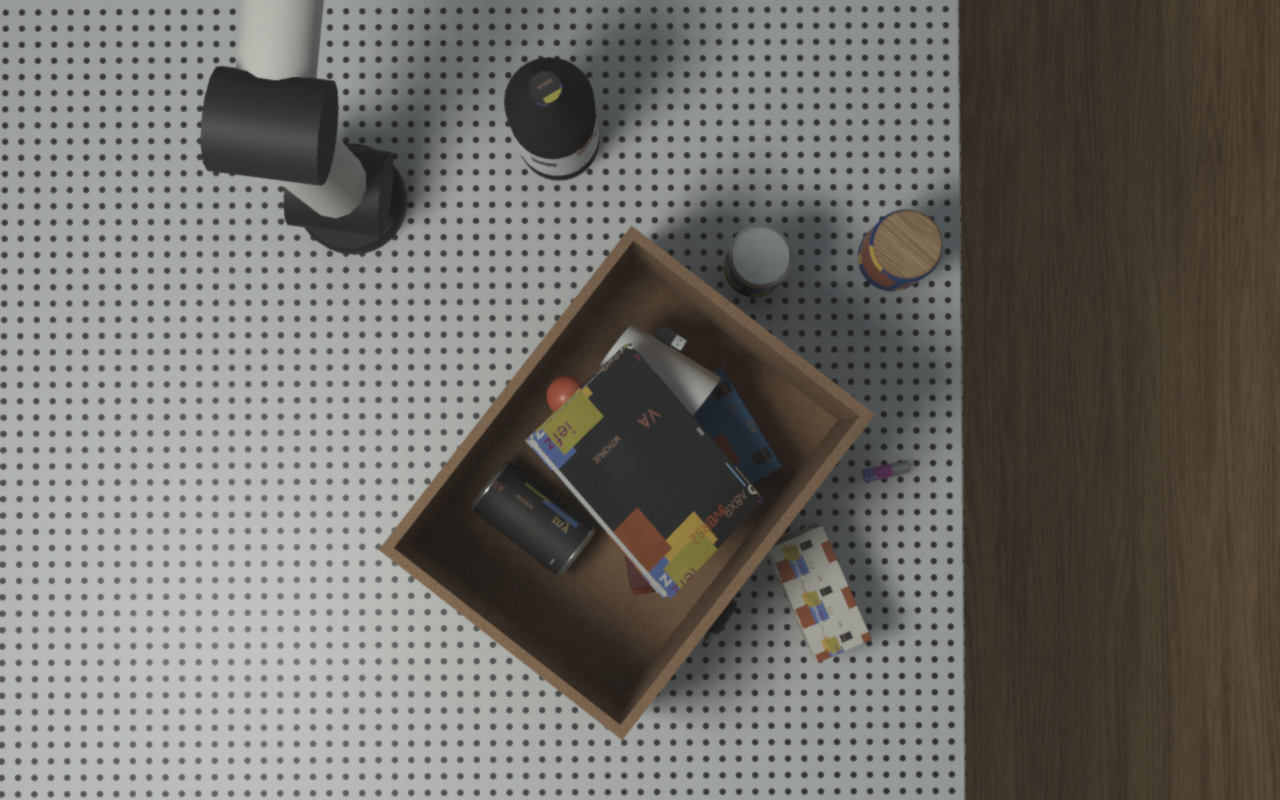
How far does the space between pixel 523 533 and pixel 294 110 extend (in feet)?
2.003

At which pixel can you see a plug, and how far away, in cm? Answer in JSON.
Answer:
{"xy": [720, 621], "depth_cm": 211.1}

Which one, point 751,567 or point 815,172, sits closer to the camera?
point 751,567

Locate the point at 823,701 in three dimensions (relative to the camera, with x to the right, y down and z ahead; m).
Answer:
(0.198, 0.326, 2.123)

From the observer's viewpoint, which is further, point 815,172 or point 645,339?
point 815,172

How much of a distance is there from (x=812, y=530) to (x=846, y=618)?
98 millimetres

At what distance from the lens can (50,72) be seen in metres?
2.142

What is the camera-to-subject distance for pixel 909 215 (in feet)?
6.558

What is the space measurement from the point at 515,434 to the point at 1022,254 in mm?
962

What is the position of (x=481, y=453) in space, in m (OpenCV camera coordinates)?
(-0.168, 0.057, 2.080)

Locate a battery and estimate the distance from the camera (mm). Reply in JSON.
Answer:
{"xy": [886, 471], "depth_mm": 2116}

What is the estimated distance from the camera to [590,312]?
207.2cm

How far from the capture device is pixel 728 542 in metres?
2.125

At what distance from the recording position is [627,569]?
211.5cm

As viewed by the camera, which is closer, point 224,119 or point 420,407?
point 224,119

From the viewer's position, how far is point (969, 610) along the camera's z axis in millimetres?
2756

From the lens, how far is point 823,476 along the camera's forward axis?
1.910m

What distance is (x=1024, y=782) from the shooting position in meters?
2.750

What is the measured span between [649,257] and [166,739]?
74.6cm
